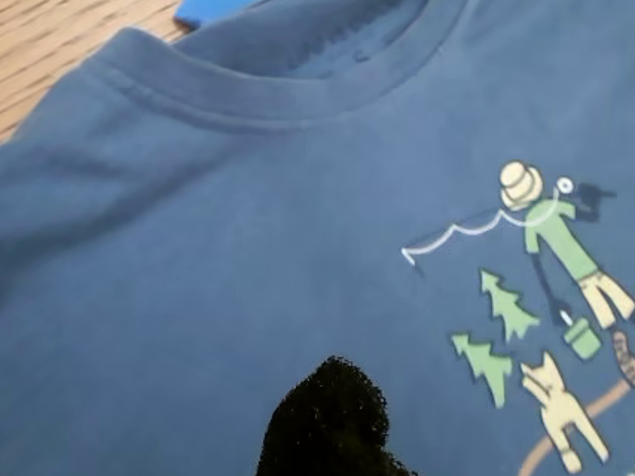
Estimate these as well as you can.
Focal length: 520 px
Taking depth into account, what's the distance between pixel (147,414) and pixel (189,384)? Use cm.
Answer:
1.6 cm
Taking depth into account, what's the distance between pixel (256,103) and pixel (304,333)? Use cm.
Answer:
8.6 cm
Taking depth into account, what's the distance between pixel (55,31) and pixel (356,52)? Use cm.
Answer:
11.6 cm
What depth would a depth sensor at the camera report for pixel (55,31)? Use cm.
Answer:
17.5 cm
